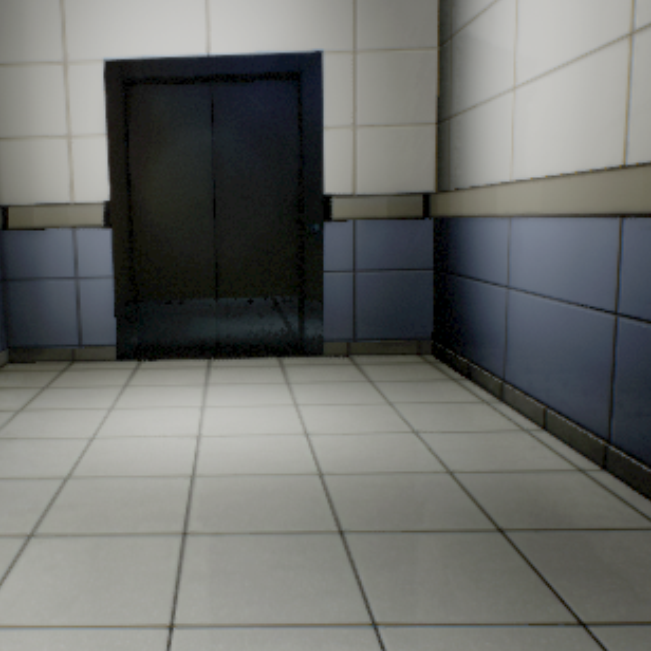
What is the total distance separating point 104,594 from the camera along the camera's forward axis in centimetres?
177

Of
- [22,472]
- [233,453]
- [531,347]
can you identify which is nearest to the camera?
[22,472]

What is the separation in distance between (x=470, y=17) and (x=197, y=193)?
6.72ft

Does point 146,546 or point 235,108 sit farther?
point 235,108

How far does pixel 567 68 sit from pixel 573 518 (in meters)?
1.85

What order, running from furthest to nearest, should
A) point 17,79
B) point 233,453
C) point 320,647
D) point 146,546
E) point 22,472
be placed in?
point 17,79 > point 233,453 > point 22,472 > point 146,546 > point 320,647

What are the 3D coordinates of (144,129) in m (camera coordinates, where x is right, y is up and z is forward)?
(-1.31, 1.40, 4.66)

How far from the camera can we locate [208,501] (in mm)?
2393

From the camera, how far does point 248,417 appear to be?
3434mm

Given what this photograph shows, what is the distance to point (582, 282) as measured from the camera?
2999 millimetres

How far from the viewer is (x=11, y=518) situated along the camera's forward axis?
2.18 meters

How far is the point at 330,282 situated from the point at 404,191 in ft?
2.66

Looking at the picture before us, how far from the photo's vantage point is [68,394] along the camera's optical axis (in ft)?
12.5

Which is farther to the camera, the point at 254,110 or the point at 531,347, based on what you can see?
the point at 254,110

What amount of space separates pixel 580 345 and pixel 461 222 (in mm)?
1559

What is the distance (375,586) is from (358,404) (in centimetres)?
184

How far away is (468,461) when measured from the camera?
9.50 ft

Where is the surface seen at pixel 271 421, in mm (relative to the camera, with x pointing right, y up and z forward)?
(-292, -477, 3372)

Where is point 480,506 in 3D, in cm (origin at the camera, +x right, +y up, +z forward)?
(50, -62, 246)

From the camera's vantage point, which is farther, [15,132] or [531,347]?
[15,132]

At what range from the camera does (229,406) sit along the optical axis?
3619 millimetres

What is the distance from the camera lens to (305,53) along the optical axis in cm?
462

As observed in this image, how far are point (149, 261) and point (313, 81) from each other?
1704 millimetres
